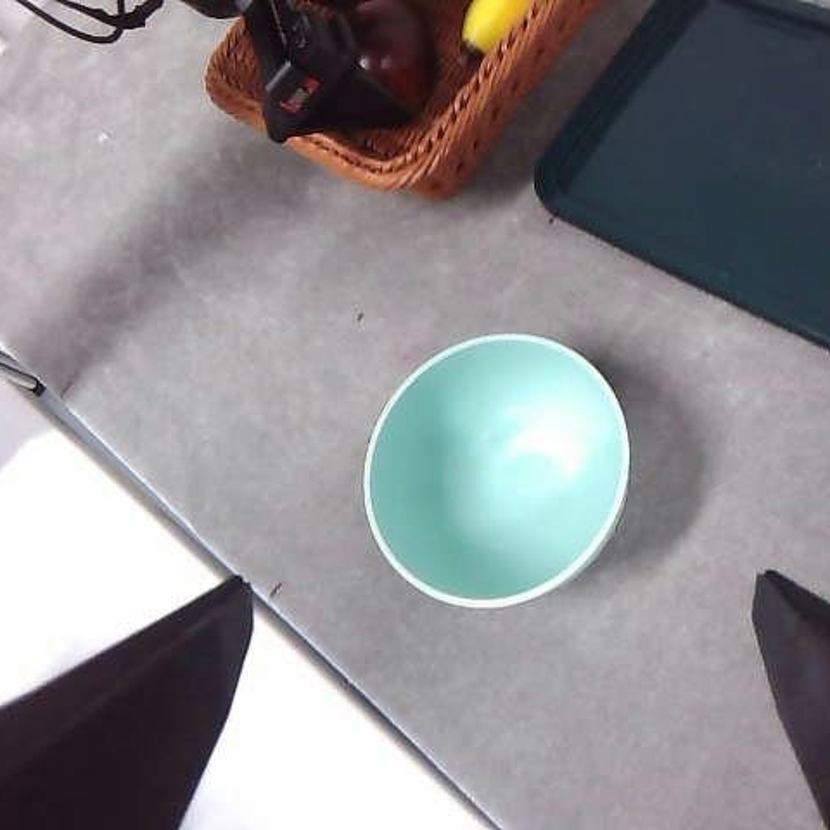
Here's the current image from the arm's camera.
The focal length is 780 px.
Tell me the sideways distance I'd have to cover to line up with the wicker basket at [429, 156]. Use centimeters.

left 3.7 cm

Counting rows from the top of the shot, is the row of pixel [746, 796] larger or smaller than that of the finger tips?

larger

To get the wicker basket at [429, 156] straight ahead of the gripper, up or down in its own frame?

up

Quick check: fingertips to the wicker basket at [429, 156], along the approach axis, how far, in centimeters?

roughly 30.8 cm

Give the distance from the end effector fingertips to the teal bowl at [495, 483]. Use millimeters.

roughly 261 mm

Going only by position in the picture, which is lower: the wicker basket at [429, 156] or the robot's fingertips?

the robot's fingertips

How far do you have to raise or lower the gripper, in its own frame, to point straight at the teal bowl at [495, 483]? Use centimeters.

down 9.9 cm

